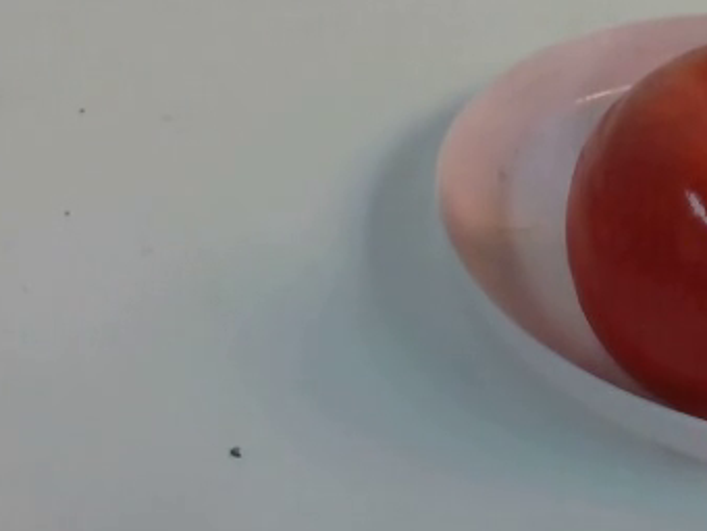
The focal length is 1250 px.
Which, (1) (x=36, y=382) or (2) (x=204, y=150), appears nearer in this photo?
(1) (x=36, y=382)

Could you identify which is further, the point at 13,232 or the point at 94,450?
the point at 13,232

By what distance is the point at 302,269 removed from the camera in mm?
325

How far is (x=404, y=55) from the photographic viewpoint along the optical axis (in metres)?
0.41

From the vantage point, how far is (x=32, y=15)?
0.43 metres

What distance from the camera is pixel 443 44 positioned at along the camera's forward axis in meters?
0.41

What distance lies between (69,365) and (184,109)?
0.11m

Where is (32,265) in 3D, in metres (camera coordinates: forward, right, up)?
(0.329, -0.082, 0.000)

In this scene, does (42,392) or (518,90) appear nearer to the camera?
(42,392)

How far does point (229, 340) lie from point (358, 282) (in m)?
0.04

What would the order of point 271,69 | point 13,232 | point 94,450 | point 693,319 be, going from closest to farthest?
point 693,319 → point 94,450 → point 13,232 → point 271,69

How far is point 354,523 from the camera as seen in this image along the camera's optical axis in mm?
261

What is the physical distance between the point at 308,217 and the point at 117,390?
0.253ft

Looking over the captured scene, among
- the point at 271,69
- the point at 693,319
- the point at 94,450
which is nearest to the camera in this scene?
the point at 693,319

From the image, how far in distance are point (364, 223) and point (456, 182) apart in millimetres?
27

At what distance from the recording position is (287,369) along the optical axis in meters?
0.30

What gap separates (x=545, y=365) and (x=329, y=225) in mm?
81

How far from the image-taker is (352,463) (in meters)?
0.27

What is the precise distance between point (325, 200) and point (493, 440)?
0.321ft

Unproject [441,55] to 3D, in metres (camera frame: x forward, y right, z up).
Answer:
(0.406, 0.028, 0.067)

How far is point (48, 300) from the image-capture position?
0.32 metres

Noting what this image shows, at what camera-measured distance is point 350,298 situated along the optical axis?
31.5 centimetres

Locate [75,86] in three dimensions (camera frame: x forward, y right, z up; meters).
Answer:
(0.394, -0.085, 0.055)
